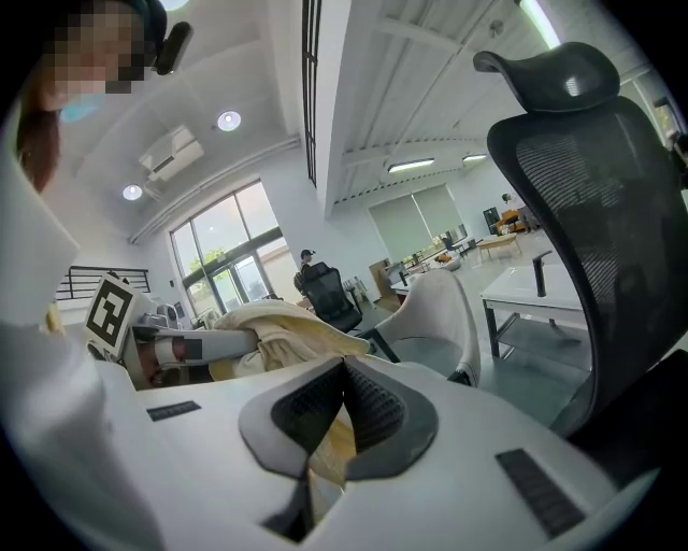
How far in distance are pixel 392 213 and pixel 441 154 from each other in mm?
2059

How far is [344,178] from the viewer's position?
2.976 m

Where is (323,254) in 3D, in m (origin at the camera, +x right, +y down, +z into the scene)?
(-0.566, -0.562, 4.040)

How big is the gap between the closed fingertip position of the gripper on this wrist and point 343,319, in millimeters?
1704

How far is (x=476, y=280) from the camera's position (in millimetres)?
2597

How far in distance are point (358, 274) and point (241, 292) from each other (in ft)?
10.635

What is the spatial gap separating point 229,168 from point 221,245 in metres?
2.113

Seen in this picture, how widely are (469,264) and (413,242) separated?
5.465ft

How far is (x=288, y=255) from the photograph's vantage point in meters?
4.197

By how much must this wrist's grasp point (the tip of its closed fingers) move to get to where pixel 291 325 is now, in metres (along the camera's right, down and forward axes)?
(-0.051, -0.001, 0.059)

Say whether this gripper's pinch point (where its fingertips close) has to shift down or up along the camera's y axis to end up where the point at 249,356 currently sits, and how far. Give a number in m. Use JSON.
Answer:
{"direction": "down", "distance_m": 0.028}

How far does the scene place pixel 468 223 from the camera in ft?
15.203

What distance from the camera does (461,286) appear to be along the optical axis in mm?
429

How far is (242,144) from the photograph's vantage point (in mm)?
3127

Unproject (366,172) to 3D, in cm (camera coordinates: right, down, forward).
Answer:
(43.7, -221.4, 309.0)

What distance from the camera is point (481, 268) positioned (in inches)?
115.91

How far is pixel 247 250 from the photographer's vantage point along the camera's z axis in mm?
4024

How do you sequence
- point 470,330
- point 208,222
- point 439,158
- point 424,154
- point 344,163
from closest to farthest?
point 470,330
point 344,163
point 424,154
point 439,158
point 208,222

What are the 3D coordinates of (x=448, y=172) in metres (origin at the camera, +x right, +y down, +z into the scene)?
(3.687, -3.715, 4.623)

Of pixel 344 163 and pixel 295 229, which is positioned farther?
pixel 295 229

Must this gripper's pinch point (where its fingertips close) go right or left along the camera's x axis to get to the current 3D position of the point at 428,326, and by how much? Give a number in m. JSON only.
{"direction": "right", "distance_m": 0.350}

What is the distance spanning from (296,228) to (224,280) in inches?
99.33

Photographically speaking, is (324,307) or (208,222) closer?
(324,307)

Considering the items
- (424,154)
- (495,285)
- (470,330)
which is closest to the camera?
(470,330)

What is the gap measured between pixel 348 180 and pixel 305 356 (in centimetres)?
366.5

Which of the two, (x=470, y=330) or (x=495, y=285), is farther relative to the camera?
(x=495, y=285)

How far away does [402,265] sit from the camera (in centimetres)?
396.8
